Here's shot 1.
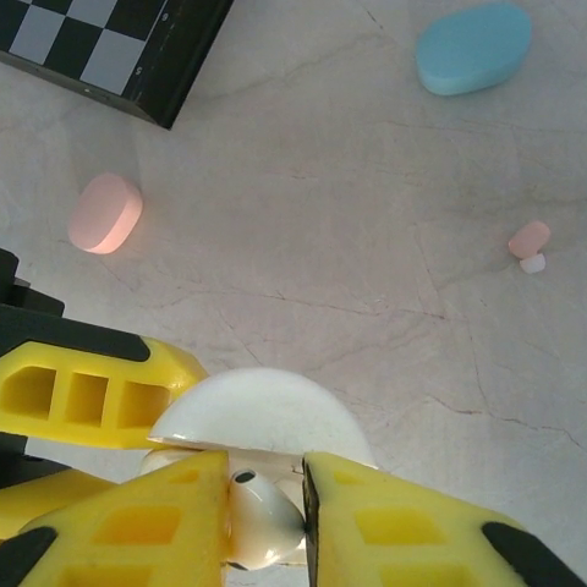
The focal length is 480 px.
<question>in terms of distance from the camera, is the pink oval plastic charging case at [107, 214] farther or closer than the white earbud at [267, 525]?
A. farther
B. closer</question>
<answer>A. farther</answer>
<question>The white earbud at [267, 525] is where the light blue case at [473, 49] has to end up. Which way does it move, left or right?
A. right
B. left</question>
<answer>B. left</answer>
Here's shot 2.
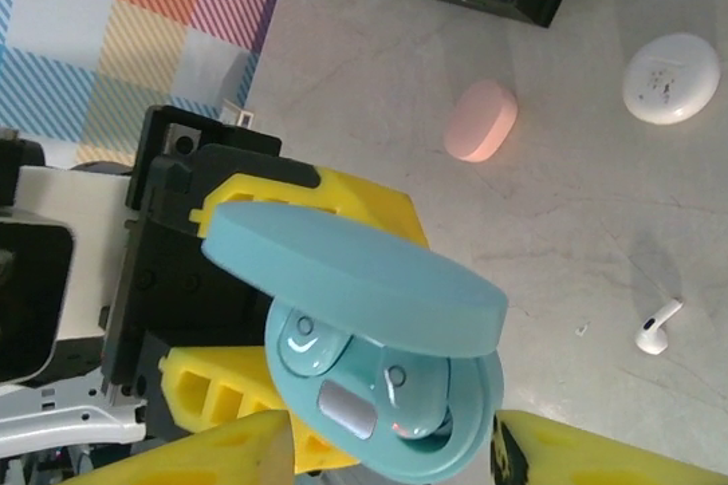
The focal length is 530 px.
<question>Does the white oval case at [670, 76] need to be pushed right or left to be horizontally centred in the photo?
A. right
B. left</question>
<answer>B. left</answer>
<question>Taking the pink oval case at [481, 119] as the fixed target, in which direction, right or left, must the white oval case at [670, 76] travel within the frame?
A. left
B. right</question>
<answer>A. left</answer>
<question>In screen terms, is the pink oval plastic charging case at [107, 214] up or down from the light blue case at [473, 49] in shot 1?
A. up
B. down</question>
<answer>B. down</answer>
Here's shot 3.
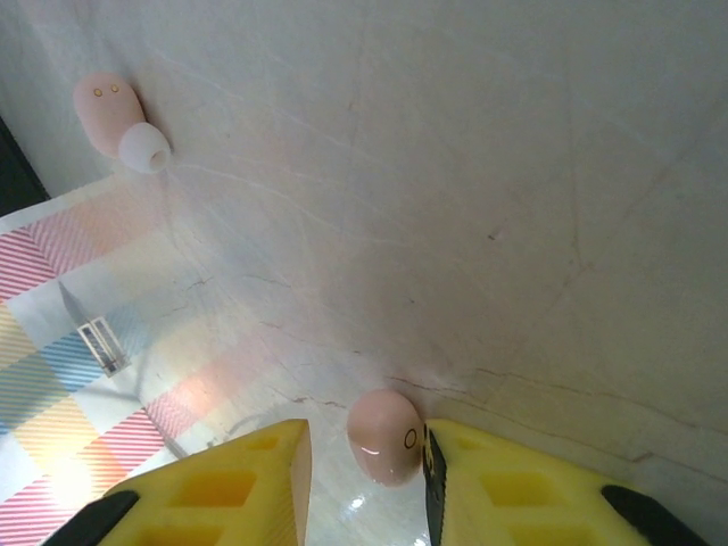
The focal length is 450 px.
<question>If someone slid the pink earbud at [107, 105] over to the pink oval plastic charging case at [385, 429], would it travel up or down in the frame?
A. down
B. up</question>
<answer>A. down</answer>
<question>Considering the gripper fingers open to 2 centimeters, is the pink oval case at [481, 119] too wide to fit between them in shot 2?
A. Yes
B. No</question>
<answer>A. Yes</answer>
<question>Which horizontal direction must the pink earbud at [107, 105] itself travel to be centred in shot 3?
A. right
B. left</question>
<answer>A. right</answer>
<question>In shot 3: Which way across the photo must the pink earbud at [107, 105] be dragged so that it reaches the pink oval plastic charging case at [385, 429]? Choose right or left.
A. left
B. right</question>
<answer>B. right</answer>
